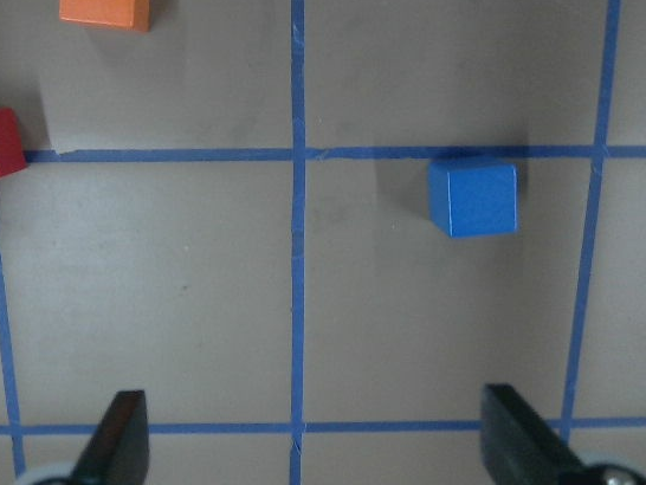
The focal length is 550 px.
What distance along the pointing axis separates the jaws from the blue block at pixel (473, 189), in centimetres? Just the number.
23.4
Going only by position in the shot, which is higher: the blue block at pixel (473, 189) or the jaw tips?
the blue block at pixel (473, 189)
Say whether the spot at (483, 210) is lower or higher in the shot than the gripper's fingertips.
higher
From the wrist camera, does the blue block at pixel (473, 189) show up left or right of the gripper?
right
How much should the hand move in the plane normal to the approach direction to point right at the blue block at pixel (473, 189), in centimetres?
13.1 to the right; 4.0 up
